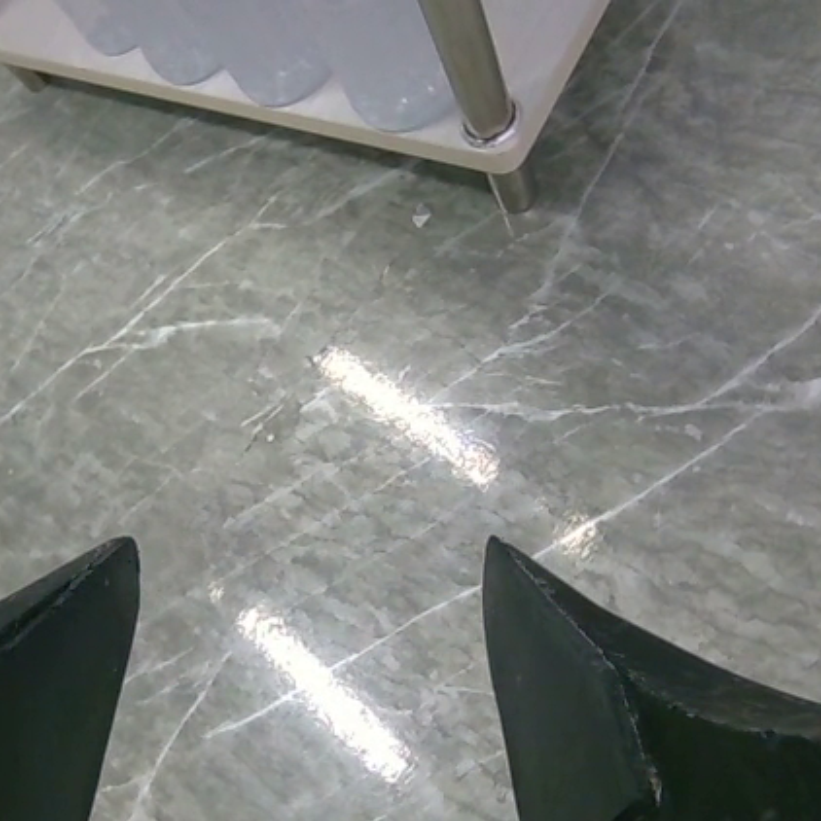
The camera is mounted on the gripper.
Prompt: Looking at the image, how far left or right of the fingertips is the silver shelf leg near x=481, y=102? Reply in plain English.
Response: The TCP must translate sideways to align with the silver shelf leg near x=481, y=102, by 7.3 cm right.

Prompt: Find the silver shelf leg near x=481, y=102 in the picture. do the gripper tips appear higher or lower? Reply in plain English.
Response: In the picture, the gripper tips appear lower than the silver shelf leg near x=481, y=102.

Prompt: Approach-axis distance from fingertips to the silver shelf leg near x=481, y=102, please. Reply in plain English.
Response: The axial distance from the jaws to the silver shelf leg near x=481, y=102 is 28.1 cm.

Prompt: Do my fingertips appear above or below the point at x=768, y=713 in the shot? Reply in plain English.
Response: In the shot, the fingertips are above the point at x=768, y=713.

